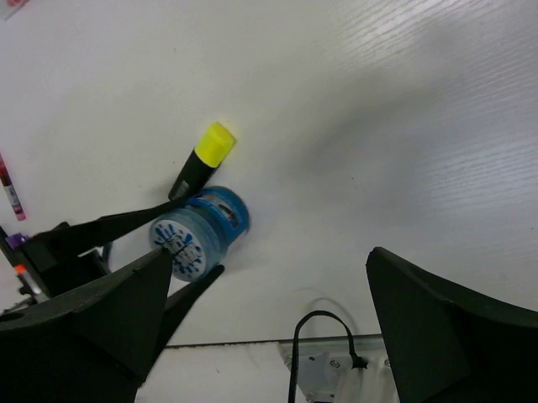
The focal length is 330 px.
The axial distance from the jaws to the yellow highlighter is 148 mm.
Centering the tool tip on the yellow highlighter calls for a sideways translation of 47 mm to the left.
